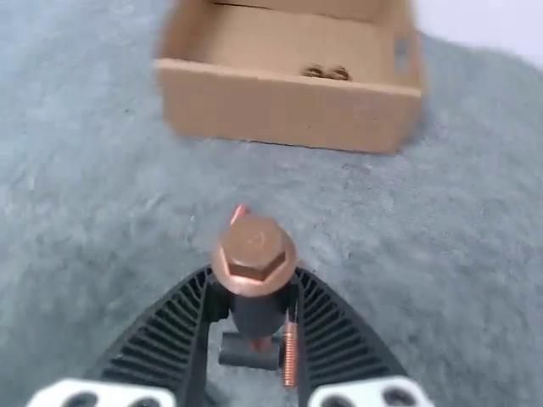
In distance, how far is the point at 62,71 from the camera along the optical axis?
33.5 cm

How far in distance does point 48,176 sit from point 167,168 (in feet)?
0.278

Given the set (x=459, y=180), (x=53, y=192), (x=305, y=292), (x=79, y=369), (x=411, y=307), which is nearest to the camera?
(x=305, y=292)

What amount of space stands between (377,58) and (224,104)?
186 millimetres

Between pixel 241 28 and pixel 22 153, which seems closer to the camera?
pixel 22 153

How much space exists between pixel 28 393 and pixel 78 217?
0.112 metres

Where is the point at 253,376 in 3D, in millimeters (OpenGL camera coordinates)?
(-16, -103, -229)

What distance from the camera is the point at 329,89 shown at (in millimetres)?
259

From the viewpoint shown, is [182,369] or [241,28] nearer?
[182,369]

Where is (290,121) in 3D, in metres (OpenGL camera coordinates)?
(0.008, 0.062, -0.289)

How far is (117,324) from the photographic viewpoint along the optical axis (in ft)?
0.776

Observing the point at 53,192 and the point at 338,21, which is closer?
the point at 53,192

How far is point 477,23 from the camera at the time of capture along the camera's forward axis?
0.401m

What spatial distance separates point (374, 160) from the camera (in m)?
0.316

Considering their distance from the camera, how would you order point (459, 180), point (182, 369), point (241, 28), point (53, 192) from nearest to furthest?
point (182, 369) → point (53, 192) → point (459, 180) → point (241, 28)

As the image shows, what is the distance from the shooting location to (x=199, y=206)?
0.923 feet

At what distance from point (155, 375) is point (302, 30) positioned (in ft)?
1.243

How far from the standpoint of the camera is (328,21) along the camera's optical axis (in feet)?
1.318

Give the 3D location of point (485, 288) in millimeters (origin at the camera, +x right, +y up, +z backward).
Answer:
(143, -59, -266)

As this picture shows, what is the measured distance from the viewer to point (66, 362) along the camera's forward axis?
8.84 inches

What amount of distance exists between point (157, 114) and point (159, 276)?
143mm

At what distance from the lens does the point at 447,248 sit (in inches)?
11.01

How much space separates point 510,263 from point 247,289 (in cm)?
24.6
